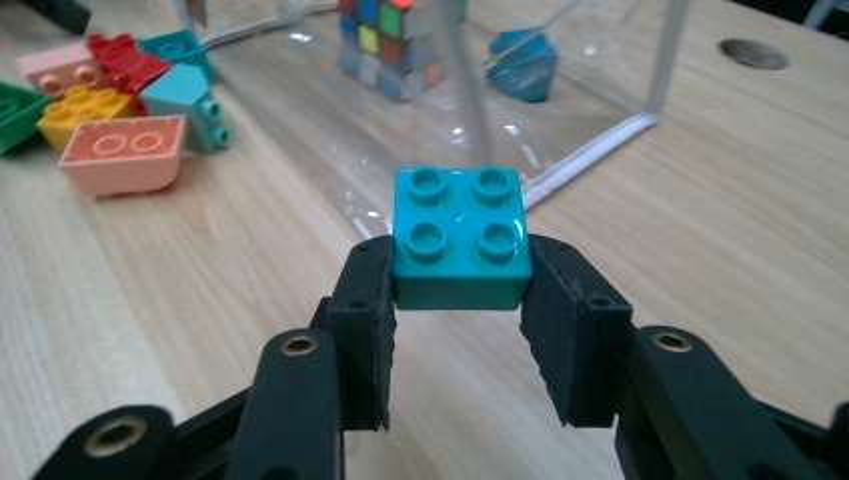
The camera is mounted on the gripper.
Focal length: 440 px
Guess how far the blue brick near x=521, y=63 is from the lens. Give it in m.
0.274 m
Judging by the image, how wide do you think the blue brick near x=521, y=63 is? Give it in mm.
42 mm
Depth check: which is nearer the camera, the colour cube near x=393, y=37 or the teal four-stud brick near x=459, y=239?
The teal four-stud brick
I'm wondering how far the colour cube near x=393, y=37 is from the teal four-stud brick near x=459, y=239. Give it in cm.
18.8 cm
